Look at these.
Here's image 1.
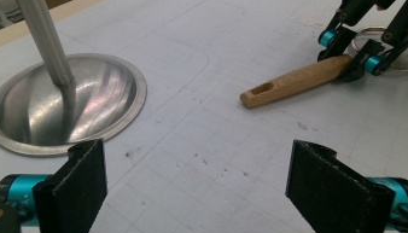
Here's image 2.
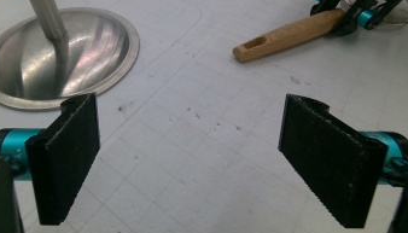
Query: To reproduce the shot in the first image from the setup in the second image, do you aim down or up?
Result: Up
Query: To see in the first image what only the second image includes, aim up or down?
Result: Down
